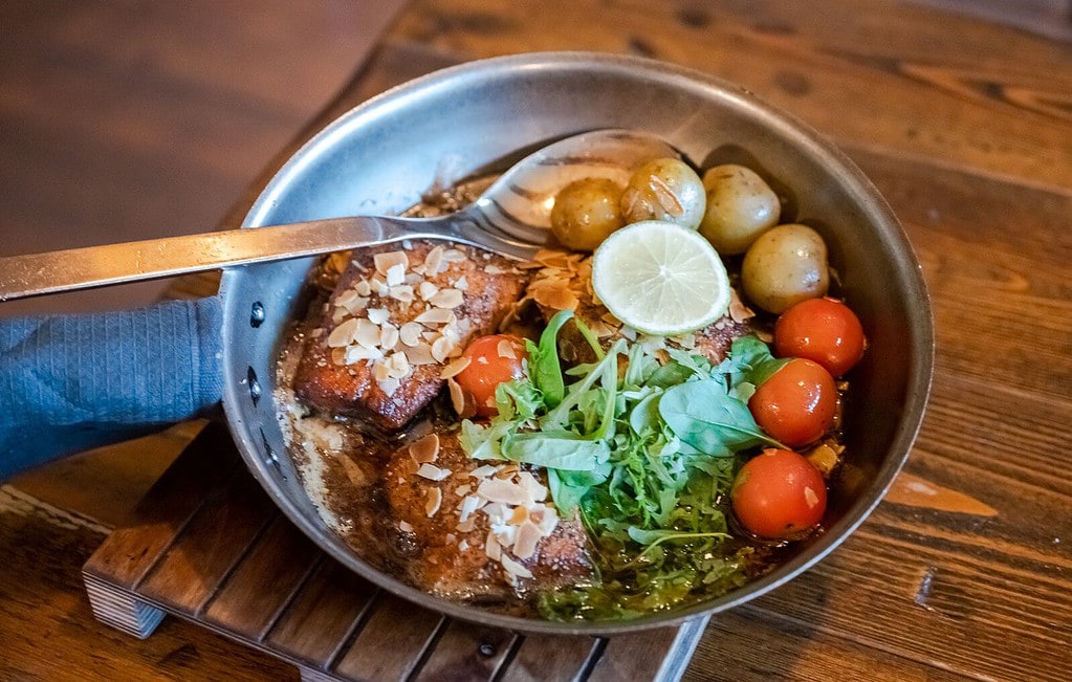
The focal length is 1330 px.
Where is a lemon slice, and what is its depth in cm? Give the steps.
Location: (660, 278)
Edges: (592, 259), (729, 300)
Apparent span = sqrt((729 - 592)^2 + (300 - 259)^2) = 143 px
Real span: about 5.0 cm
Distance from the camera = focal length * real span / apparent span = 1330 * 5.0 / 143 = 46.5 cm
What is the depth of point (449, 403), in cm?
47.4
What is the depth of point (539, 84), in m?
0.525
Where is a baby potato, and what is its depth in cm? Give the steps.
Location: (785, 267)
Edges: (747, 297), (822, 239)
Apparent span = sqrt((822 - 747)^2 + (297 - 239)^2) = 95 px
Real span: about 3.4 cm
Distance from the camera = focal length * real span / apparent span = 1330 * 3.4 / 95 = 47.6 cm
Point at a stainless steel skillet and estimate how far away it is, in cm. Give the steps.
Location: (522, 123)
Edges: (248, 219), (924, 288)
Apparent span = sqrt((924 - 248)^2 + (288 - 219)^2) = 680 px
Real span: about 25.4 cm
Distance from the camera = focal length * real span / apparent span = 1330 * 25.4 / 680 = 49.7 cm
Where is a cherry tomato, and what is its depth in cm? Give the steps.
Location: (779, 495)
Edges: (730, 493), (826, 495)
Apparent span = sqrt((826 - 730)^2 + (495 - 493)^2) = 96 px
Real span: about 3.1 cm
Distance from the camera = focal length * real span / apparent span = 1330 * 3.1 / 96 = 42.9 cm
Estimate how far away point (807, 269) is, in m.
0.480
